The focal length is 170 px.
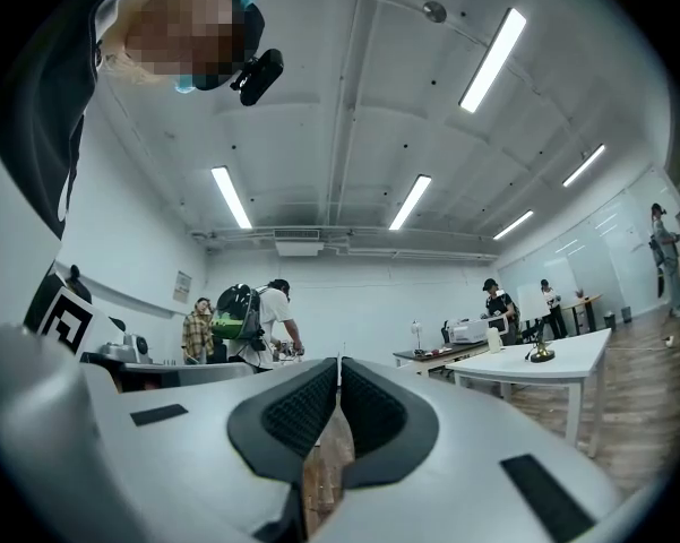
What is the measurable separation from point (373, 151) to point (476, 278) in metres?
4.69

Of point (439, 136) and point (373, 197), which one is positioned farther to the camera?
point (373, 197)

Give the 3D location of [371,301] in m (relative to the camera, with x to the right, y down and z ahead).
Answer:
(0.706, 0.670, 3.705)

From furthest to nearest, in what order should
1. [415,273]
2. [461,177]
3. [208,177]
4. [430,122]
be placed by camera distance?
[415,273]
[461,177]
[208,177]
[430,122]

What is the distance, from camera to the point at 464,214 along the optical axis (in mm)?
3845

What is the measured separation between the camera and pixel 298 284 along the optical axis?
3.60 metres

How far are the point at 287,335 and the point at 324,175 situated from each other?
2999mm

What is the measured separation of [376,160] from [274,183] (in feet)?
5.71

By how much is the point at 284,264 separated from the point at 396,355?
2895 millimetres

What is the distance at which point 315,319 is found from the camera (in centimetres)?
339.7

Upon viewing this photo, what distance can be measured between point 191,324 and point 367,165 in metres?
3.59

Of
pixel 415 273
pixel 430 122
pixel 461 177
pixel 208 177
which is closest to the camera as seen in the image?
pixel 430 122

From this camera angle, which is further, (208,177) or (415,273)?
(415,273)

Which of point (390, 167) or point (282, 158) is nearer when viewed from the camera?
point (282, 158)

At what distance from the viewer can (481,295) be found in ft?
13.64

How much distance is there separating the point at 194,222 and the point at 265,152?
2.05 m

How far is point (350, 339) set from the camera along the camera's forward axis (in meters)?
3.35

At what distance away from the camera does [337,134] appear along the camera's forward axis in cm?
183.4

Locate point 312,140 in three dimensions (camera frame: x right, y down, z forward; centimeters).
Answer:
(-37.5, -180.2, 198.1)

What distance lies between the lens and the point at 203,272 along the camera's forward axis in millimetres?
3186

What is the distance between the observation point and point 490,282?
192.2 cm

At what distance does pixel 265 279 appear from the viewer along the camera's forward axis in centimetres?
350.2

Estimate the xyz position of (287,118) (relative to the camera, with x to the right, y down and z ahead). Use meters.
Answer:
(-0.654, -1.922, 1.644)
